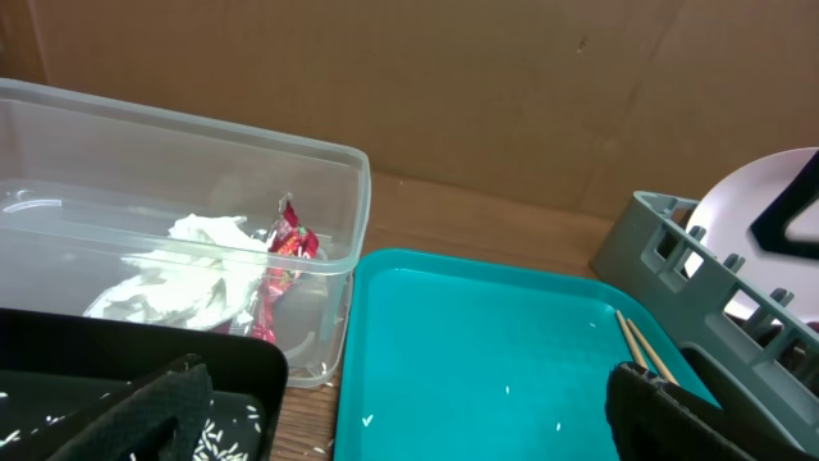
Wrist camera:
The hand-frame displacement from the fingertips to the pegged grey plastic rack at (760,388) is 269 millimeters right, 175 millimeters down and 161 millimeters forward.
